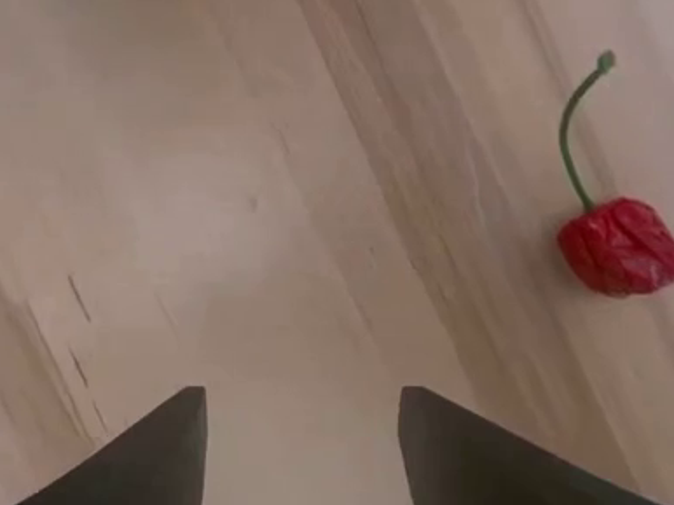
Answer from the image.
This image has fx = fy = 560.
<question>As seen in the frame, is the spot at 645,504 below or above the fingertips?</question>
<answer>below</answer>
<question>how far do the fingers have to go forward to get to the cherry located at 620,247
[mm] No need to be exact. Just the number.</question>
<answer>33</answer>
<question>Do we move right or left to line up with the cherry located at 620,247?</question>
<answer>right</answer>
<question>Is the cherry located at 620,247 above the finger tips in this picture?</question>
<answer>yes</answer>
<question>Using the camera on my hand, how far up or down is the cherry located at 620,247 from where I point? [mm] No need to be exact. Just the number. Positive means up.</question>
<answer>+23</answer>
